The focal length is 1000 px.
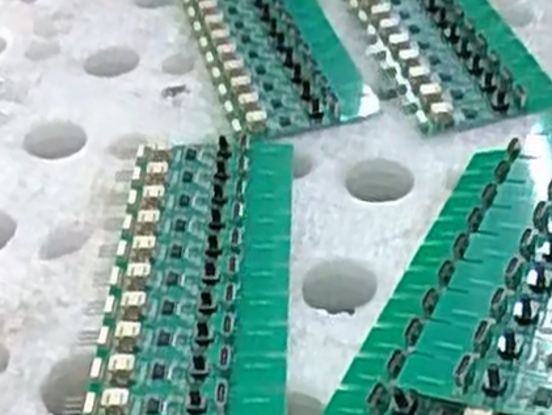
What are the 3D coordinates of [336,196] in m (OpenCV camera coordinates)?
(0.023, -0.004, 0.381)

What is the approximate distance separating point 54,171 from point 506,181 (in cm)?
18.0

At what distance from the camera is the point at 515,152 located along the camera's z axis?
0.36m

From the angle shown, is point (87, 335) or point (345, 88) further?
point (345, 88)

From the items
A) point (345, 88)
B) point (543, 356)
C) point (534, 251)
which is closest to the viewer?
point (543, 356)

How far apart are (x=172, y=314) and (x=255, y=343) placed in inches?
1.27

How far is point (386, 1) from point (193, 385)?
0.24m

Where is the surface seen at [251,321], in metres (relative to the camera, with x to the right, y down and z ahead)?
(-0.008, 0.037, 0.329)

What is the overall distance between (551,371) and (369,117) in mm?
169

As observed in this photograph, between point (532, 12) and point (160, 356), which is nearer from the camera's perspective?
point (160, 356)

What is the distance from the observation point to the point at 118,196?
0.39 metres

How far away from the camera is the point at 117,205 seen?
1.247ft

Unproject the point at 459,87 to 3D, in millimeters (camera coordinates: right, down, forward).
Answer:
(78, -51, 426)

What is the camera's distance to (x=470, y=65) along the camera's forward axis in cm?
43.3

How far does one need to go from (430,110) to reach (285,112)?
0.06 metres

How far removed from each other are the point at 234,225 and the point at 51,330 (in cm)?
7.4

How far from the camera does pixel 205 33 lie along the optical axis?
0.47 m

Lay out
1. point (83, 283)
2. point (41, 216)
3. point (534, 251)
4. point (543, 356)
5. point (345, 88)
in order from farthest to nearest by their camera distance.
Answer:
point (345, 88) > point (41, 216) > point (83, 283) > point (534, 251) > point (543, 356)

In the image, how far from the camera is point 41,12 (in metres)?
0.51

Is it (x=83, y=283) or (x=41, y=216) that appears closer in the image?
(x=83, y=283)

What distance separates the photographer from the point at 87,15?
0.51m

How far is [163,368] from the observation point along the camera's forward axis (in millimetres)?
317

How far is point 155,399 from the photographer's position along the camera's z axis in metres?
0.31
